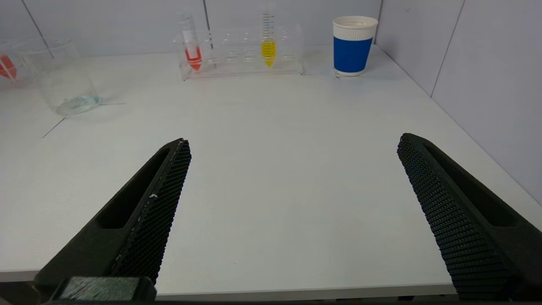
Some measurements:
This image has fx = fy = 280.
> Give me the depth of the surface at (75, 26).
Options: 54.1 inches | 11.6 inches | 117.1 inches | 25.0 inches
25.0 inches
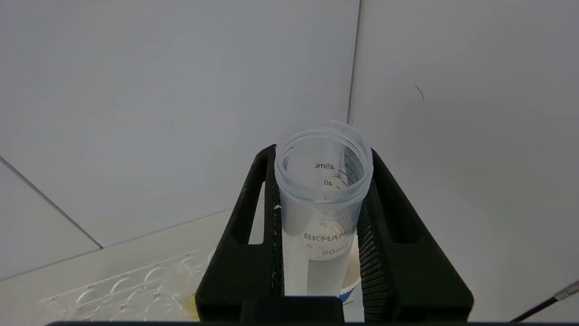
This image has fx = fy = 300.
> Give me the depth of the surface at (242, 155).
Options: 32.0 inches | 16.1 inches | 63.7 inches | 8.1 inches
16.1 inches
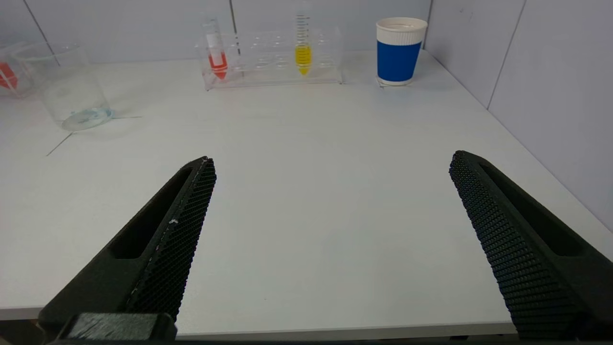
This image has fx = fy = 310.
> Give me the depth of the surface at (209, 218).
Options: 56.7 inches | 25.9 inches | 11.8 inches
11.8 inches
